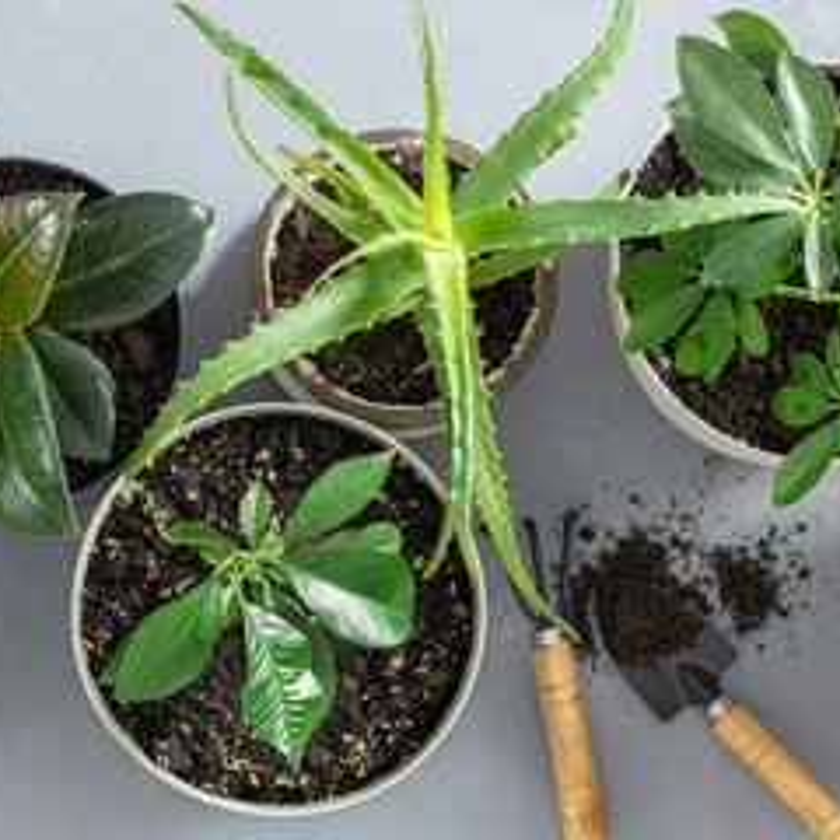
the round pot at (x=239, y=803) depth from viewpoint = 749 mm
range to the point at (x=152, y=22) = 847 mm
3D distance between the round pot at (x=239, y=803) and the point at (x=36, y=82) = 338 mm
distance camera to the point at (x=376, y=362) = 761 mm
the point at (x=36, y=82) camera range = 846 mm
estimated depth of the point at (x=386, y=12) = 850 mm
